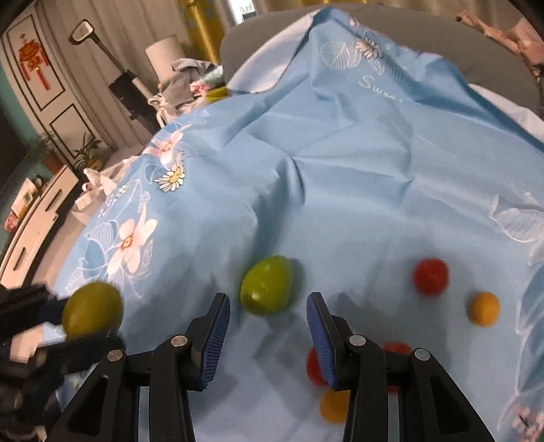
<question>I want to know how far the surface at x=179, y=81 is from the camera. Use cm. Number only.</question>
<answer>50.3</answer>
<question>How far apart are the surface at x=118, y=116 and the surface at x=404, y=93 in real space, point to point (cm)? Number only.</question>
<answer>200.2</answer>
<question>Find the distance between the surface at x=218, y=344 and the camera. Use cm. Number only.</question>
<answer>8.5</answer>
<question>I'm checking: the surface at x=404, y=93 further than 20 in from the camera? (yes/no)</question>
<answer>no</answer>
